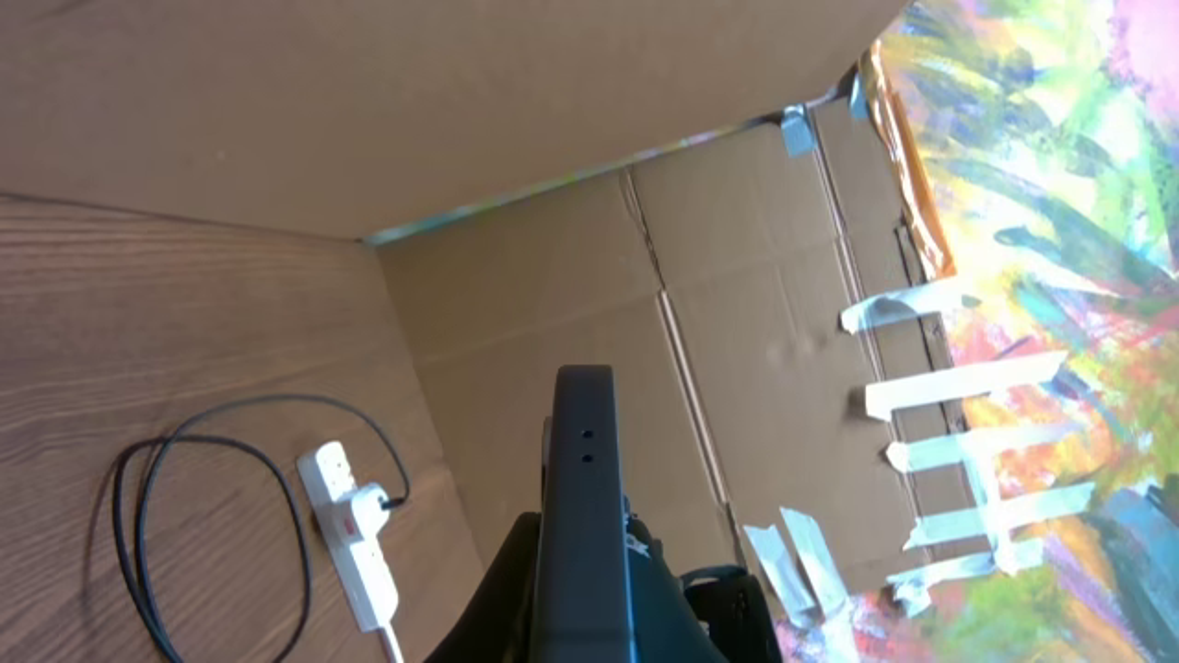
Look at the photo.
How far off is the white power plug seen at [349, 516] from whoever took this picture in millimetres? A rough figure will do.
Looking through the camera, the white power plug seen at [349, 516] is about 614 mm away.
